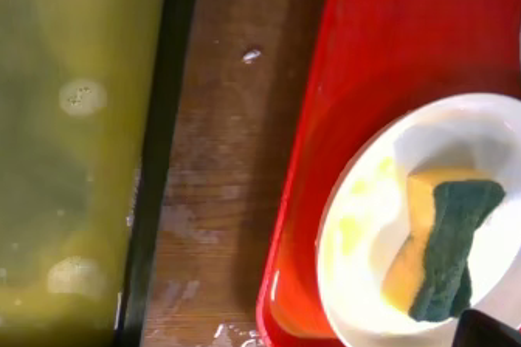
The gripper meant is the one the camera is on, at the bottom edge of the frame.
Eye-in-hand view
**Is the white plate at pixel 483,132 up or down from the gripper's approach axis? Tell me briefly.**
It's down.

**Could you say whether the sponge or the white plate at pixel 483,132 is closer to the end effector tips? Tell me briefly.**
The sponge is nearest.

